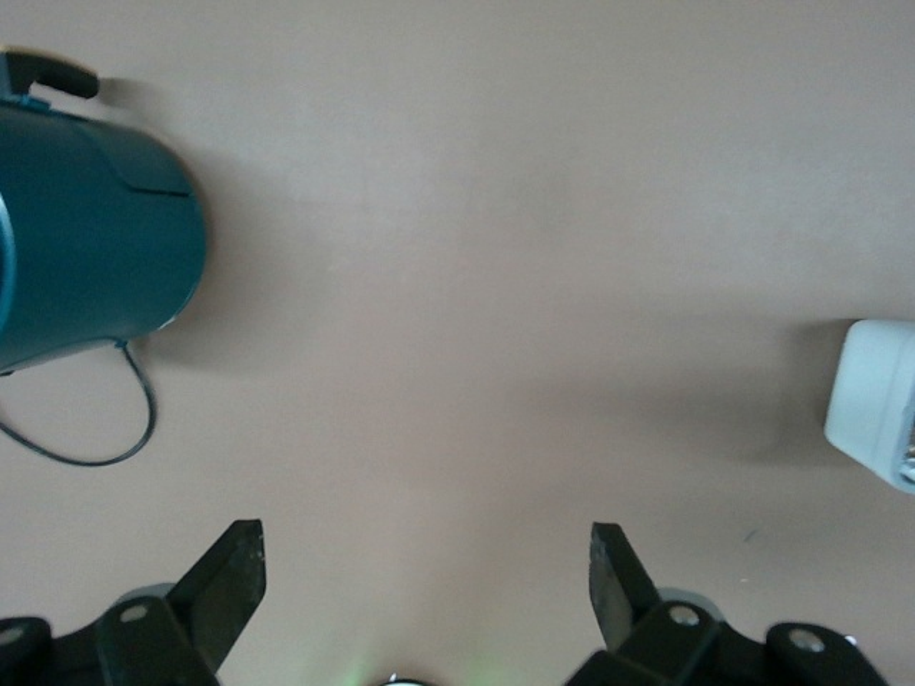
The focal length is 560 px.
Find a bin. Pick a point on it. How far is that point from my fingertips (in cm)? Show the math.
Where the fingertips would meet: at (427, 558), depth ≈ 16.4 cm
Bin: at (874, 418), depth ≈ 52.3 cm
Ahead = object depth - fingertip depth = 52.3 - 16.4 = 35.9 cm
Right of the fingertips ≈ 40.3 cm
Down from the fingertips ≈ 0.3 cm
Distance = √(ahead² + right² + down²) = √(35.9² + 40.3² + 0.3²) = 54.0 cm
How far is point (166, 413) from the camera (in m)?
0.65
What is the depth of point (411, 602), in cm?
68.2
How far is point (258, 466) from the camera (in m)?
0.66
